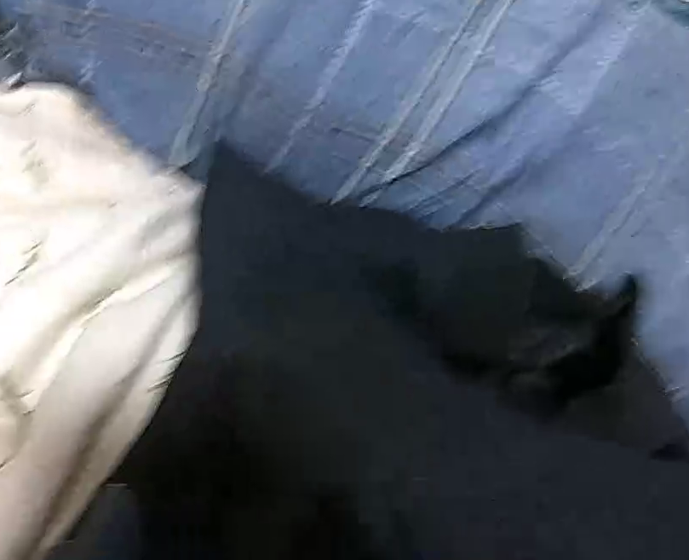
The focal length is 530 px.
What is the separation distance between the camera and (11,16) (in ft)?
0.742

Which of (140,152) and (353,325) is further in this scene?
(140,152)

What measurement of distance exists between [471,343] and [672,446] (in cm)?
21.1

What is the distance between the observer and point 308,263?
0.236 meters

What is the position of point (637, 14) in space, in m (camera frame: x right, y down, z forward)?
(0.181, -0.166, 0.255)

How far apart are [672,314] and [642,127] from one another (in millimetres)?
144

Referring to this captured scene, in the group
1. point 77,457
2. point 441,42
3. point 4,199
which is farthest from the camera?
point 441,42

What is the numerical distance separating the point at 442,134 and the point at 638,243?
0.158 metres

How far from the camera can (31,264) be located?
0.197m

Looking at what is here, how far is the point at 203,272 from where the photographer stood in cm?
20.3

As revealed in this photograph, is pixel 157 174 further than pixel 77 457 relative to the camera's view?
Yes

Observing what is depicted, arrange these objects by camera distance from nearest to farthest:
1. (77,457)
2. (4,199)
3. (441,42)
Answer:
(77,457)
(4,199)
(441,42)

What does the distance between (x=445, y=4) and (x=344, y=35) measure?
57mm

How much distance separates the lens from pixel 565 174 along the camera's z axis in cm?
29.6

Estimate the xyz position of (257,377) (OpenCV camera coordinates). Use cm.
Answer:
(-3.0, 3.4, 18.2)

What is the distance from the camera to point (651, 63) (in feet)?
0.882

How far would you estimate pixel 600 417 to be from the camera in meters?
0.283

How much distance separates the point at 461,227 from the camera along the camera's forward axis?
30.7 centimetres

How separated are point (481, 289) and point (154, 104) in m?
0.199

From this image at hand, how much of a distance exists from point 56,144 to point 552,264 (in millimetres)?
298

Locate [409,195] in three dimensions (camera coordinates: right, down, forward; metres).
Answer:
(0.037, -0.048, 0.298)

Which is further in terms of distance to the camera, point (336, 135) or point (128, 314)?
point (336, 135)

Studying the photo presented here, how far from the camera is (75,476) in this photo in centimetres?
15.7
